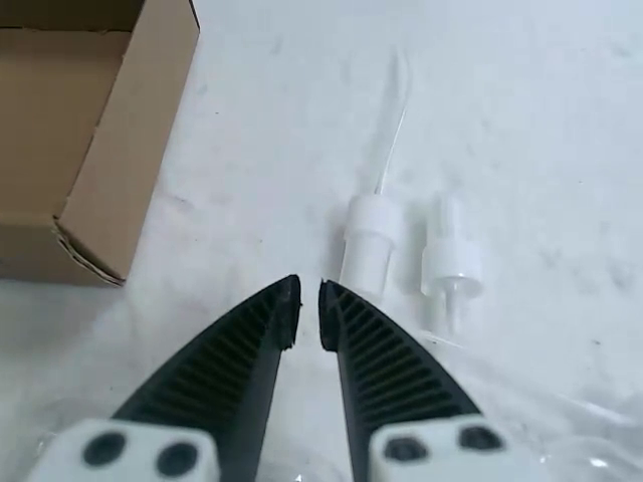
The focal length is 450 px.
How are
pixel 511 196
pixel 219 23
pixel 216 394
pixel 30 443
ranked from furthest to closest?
pixel 219 23, pixel 511 196, pixel 30 443, pixel 216 394

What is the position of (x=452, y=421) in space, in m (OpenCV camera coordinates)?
(0.021, 0.031, 0.079)

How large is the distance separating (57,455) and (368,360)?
0.061 m

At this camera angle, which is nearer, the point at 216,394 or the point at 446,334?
the point at 216,394

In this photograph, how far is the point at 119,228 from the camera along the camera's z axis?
176 millimetres

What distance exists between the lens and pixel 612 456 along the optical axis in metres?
0.158

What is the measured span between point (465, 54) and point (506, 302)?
0.152 meters

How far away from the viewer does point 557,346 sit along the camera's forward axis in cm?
17.9

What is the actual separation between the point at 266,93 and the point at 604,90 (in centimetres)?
18.4

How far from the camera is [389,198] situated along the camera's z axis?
21.2 centimetres

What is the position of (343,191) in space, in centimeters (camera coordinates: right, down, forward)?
(0.6, -2.4, 21.4)

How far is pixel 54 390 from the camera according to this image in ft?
0.559

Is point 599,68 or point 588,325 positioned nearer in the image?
point 588,325

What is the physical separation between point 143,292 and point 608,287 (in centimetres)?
19.5

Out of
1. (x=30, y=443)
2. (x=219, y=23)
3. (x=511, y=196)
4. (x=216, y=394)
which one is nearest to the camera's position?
(x=216, y=394)

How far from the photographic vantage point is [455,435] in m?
0.074

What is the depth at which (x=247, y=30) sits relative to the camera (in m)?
0.271

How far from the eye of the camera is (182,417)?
0.267ft

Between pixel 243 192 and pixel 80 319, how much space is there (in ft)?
0.283

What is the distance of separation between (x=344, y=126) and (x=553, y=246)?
11.5cm

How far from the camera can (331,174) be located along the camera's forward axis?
0.219m

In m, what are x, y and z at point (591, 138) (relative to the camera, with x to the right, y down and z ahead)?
(0.133, -0.053, 0.231)

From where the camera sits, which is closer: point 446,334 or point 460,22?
point 446,334
